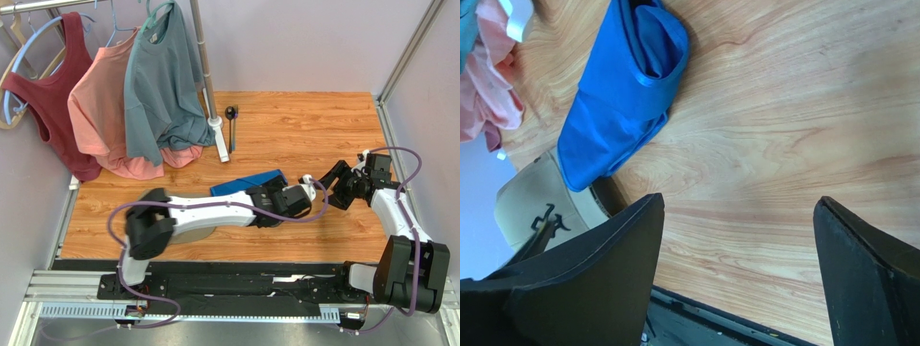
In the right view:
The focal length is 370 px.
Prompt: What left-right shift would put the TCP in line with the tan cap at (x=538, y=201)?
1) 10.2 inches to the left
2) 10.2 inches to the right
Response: 1

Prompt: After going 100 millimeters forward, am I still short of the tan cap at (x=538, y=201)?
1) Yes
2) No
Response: 1

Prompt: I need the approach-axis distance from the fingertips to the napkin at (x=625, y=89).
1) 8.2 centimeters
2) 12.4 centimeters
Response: 2

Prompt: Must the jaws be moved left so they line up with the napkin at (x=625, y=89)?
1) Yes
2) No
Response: 1

